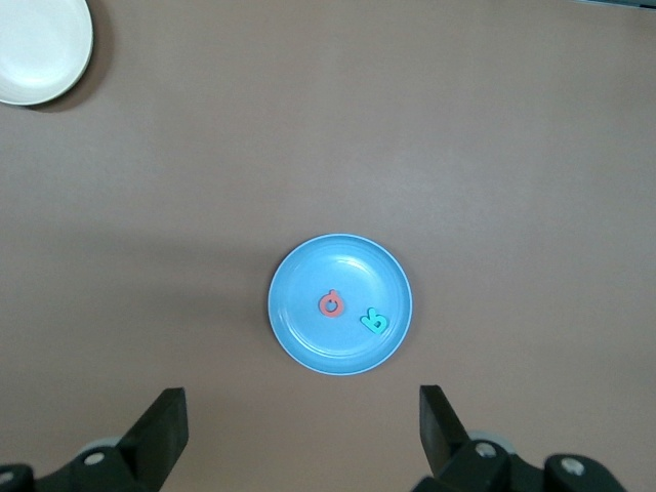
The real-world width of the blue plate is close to 196 mm.
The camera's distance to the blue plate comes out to 560 mm.
